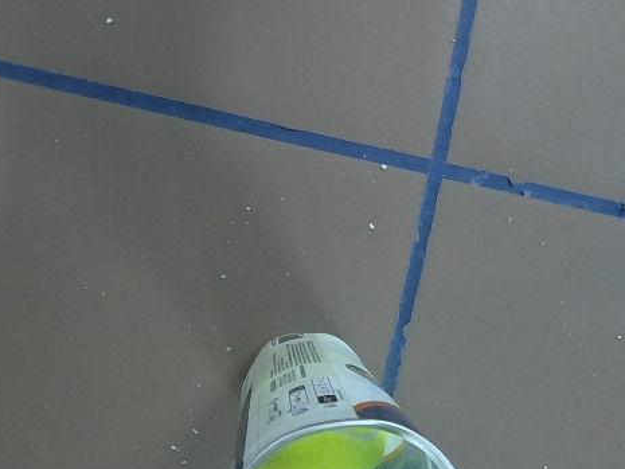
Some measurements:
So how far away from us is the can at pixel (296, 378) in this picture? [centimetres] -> 24.9
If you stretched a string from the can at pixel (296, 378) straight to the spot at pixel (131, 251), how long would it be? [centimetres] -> 17.6
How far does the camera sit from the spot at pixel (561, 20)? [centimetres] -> 40.2
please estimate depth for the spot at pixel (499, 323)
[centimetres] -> 39.9
